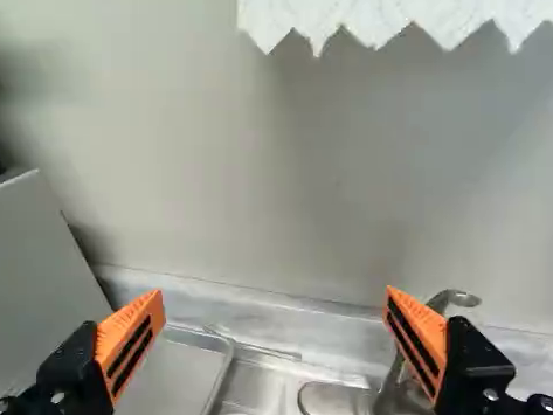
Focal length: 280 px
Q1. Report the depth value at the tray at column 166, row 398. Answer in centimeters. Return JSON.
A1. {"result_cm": 40.2}

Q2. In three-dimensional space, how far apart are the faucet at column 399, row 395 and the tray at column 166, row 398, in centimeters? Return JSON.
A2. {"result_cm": 33.3}

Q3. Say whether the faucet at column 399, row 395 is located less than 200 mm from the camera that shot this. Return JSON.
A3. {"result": false}

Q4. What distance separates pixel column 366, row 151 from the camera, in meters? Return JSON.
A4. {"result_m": 0.325}

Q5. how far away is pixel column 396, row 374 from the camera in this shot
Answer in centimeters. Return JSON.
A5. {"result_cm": 30.9}

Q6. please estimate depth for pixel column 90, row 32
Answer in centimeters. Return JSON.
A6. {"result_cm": 33.5}

